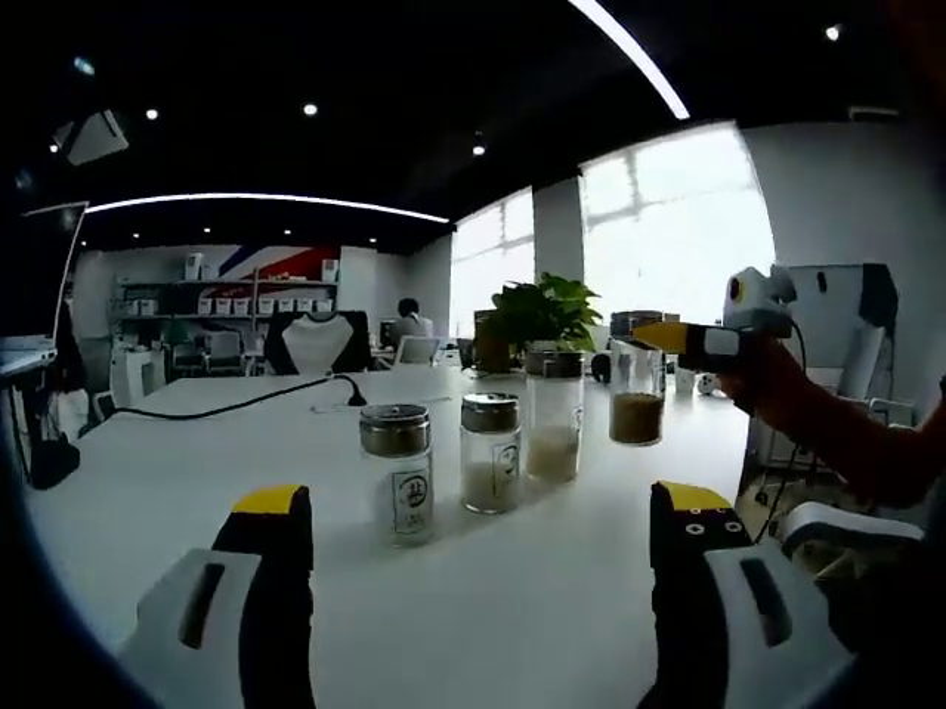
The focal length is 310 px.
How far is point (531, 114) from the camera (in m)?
2.113
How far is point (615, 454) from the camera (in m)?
0.330
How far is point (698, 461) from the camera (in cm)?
27.4
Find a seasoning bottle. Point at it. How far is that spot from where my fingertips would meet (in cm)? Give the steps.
Where the fingertips would meet: pixel (477, 473), depth: about 12.4 cm
Seasoning bottle: pixel (491, 429), depth: about 21.2 cm
Ahead = object depth - fingertip depth = 21.2 - 12.4 = 8.8 cm
Right of the fingertips: about 0.8 cm
Down from the fingertips: about 0.2 cm
Distance = sqrt(ahead^2 + right^2 + down^2) = sqrt(8.8^2 + 0.8^2 + 0.2^2) = 8.8 cm
